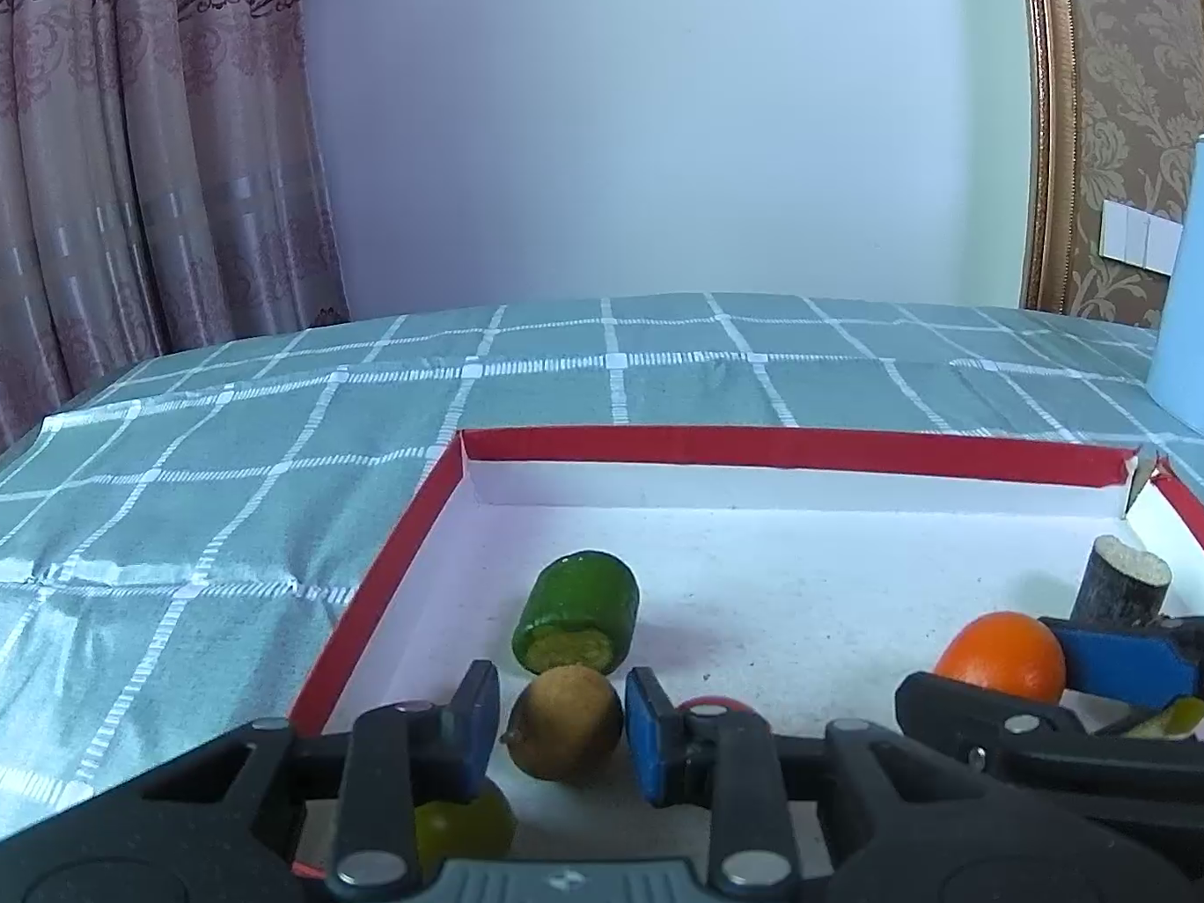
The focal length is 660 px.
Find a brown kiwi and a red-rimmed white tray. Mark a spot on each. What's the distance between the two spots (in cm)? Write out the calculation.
Brown kiwi: at (567, 722), depth ≈ 13.8 cm
Red-rimmed white tray: at (461, 458), depth ≈ 26.4 cm
Offset in the image plane ≈ 8.1 cm
Depth offset = 26.4 − 13.8 = 12.6 cm
Total distance = √(offset in the image plane² + depth offset²) = √(8.1² + 12.6²) = 15.0 cm
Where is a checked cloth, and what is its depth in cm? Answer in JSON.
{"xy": [232, 493], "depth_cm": 30.5}
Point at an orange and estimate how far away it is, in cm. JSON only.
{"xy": [1002, 656], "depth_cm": 12.8}
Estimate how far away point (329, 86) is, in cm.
96.3
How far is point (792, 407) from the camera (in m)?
0.343
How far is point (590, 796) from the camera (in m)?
0.156
